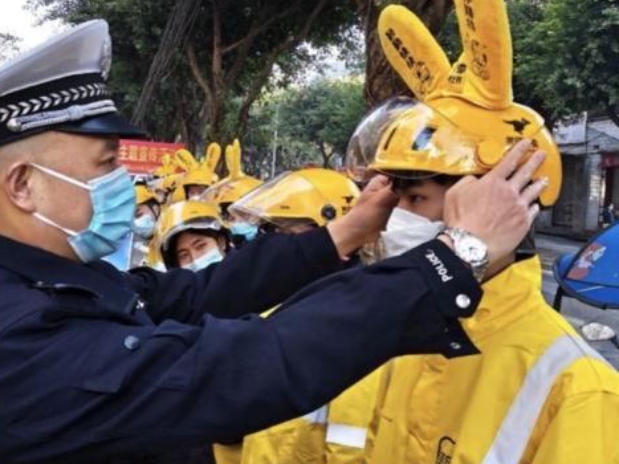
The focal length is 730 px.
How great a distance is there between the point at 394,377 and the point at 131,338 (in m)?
1.03

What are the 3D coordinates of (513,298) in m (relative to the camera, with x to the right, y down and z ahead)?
(0.48, 0.16, 1.76)

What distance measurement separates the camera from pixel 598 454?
149 centimetres

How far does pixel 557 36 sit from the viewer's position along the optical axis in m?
18.3

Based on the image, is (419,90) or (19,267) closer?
(19,267)

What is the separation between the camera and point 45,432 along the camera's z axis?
3.73 ft

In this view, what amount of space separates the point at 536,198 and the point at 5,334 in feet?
3.21

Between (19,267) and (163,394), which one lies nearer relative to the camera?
(163,394)

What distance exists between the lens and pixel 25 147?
4.61 ft

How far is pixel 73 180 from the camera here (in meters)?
1.45

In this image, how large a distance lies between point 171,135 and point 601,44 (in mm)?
16585

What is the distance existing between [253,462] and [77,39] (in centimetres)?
175

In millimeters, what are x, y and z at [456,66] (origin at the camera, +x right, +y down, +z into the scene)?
(366, -411, 1812)

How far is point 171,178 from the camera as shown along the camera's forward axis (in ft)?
32.3

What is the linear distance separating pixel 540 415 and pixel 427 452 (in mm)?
328

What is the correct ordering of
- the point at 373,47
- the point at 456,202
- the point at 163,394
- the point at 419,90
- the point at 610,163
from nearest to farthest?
the point at 163,394 < the point at 456,202 < the point at 419,90 < the point at 373,47 < the point at 610,163

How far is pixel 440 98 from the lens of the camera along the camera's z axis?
70.1 inches

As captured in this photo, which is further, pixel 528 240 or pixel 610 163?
pixel 610 163

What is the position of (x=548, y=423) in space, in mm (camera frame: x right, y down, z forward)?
(500, 400, 1573)

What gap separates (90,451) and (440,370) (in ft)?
3.03

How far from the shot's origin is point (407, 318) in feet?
3.88

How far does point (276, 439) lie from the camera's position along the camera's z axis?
2.64 metres

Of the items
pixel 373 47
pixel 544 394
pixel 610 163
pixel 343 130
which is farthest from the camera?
pixel 343 130
